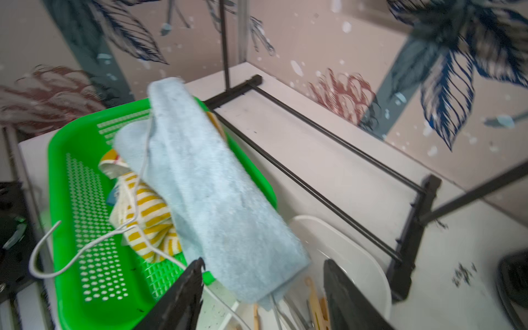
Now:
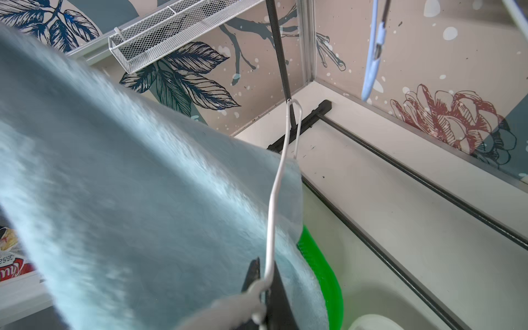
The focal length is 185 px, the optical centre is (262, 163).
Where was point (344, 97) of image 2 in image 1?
[272, 77]
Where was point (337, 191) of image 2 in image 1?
[267, 143]
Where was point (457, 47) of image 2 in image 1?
[350, 38]
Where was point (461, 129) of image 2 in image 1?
[352, 105]
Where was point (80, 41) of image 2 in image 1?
out of view
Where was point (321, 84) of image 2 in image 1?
[253, 65]
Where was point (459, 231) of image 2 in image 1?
[354, 167]
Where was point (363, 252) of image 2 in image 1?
[289, 186]
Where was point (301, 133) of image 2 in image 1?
[234, 97]
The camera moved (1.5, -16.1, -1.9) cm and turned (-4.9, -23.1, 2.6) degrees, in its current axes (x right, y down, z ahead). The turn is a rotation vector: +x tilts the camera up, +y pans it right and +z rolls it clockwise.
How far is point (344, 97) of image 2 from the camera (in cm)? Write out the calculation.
In image 1: (272, 77)
Lens distortion: small, but non-square pixels can throw off triangulation
Depth ~ 63.9 cm
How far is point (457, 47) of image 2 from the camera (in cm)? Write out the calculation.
In image 1: (350, 38)
Lens distortion: small, but non-square pixels can throw off triangulation
Depth ~ 37.4 cm
